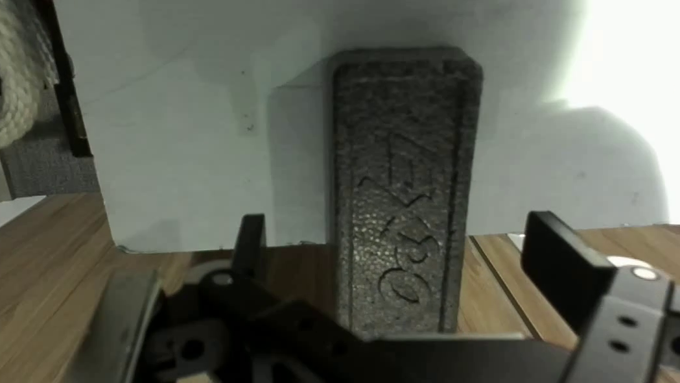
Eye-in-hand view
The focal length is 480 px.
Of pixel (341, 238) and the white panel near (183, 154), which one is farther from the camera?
the white panel near (183, 154)

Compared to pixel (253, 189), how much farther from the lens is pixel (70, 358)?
approximately 35.5 cm

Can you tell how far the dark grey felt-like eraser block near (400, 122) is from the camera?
approximately 15.6 cm

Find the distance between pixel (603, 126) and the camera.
approximately 19.2 cm

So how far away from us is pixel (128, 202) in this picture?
approximately 20.2 cm

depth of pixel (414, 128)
approximately 15.7 cm

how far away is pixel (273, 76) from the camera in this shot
approximately 18.4 cm

